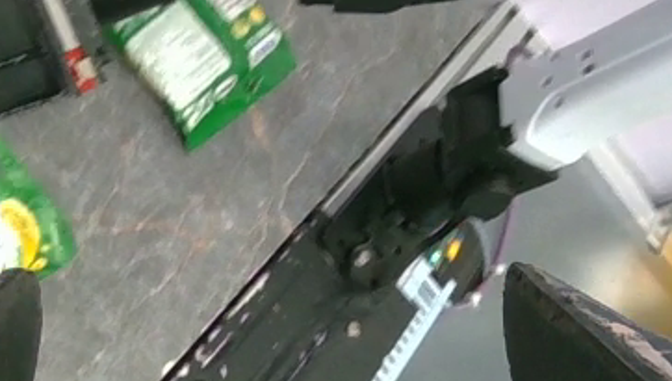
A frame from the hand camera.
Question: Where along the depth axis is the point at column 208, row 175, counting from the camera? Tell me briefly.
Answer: Around 55.6 cm.

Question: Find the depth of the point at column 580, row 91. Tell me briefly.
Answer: It's about 49.7 cm away.

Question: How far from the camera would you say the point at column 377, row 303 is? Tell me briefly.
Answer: 61.1 cm, roughly.

